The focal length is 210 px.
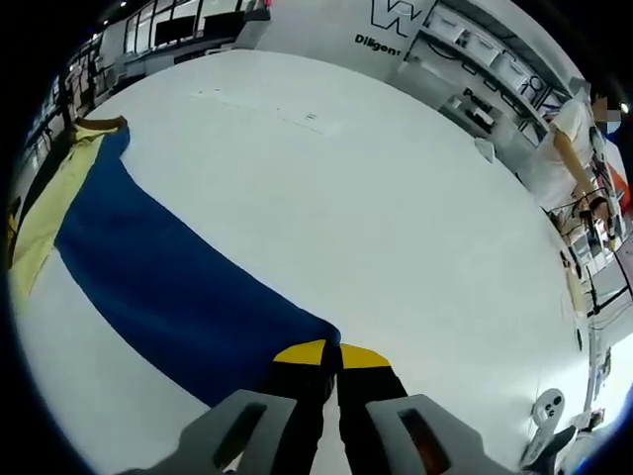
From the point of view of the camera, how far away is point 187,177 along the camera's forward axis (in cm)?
15.3

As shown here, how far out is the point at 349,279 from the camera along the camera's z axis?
14.8cm

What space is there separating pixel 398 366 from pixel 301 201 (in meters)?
0.150

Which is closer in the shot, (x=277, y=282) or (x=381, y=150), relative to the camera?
(x=277, y=282)

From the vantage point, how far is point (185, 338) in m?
0.095

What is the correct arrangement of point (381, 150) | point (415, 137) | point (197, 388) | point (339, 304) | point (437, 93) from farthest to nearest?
point (437, 93)
point (415, 137)
point (381, 150)
point (339, 304)
point (197, 388)

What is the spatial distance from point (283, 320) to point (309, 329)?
17mm

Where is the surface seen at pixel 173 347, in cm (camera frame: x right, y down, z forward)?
(-9.4, 6.1, 9.0)

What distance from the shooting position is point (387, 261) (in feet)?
0.540

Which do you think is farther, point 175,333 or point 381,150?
point 381,150

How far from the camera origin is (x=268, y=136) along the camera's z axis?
20.9 centimetres

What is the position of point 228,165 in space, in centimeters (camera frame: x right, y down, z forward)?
(-9.5, -7.8, 17.1)

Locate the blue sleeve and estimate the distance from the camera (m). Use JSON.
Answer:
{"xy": [168, 287], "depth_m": 0.106}

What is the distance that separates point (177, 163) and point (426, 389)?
0.979 feet

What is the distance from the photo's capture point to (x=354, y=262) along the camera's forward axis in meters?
0.156

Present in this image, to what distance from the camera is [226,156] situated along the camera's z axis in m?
0.176

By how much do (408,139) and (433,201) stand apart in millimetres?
157

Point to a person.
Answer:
(584, 148)

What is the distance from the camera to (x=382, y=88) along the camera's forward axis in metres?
0.503
